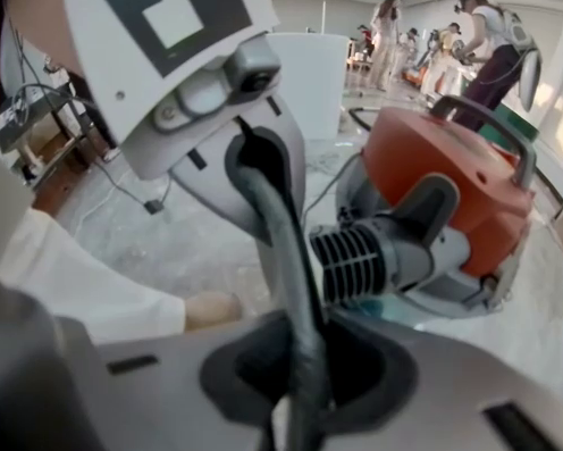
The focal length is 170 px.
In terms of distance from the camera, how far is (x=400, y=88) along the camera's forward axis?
7.311 ft

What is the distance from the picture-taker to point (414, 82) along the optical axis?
8.527ft

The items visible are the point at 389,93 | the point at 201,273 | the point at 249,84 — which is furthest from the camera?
the point at 389,93

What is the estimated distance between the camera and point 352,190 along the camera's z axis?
18.5 cm

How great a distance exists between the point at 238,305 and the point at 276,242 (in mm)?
411

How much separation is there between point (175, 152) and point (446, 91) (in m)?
4.62

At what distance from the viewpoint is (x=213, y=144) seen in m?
0.10

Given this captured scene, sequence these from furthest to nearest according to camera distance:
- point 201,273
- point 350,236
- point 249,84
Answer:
point 201,273
point 350,236
point 249,84

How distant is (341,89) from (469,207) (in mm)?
1026

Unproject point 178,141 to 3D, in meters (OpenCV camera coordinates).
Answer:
(-0.058, -0.045, 0.084)

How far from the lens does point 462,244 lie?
8.3 centimetres

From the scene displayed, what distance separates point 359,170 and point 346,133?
3.489 ft

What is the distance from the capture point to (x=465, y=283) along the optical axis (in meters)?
0.09

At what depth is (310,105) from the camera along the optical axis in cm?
82.6

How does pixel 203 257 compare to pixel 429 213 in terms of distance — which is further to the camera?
pixel 203 257

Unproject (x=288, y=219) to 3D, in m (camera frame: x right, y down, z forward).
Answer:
(0.005, -0.004, 0.119)

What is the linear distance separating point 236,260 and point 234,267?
0.02 m

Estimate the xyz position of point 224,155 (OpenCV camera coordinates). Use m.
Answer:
(-0.037, -0.044, 0.103)

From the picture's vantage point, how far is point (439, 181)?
62 millimetres

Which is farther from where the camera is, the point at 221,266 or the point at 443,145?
the point at 221,266

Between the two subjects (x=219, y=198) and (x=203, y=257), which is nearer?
(x=219, y=198)

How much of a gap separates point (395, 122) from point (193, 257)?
0.65m

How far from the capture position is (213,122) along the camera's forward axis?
9.1 cm
